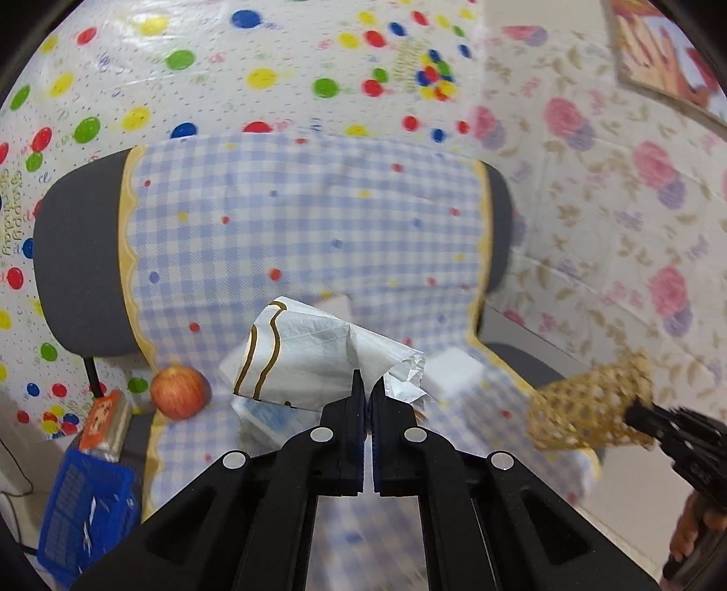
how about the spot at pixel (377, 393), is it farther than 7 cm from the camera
Yes.
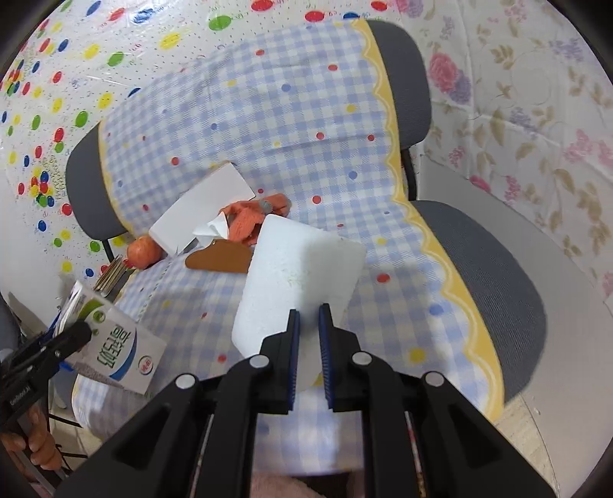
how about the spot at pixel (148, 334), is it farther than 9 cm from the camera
Yes.
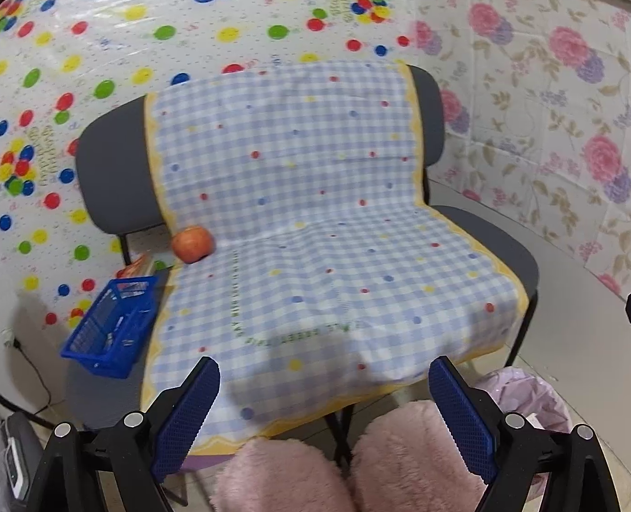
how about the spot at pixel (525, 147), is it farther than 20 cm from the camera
Yes.
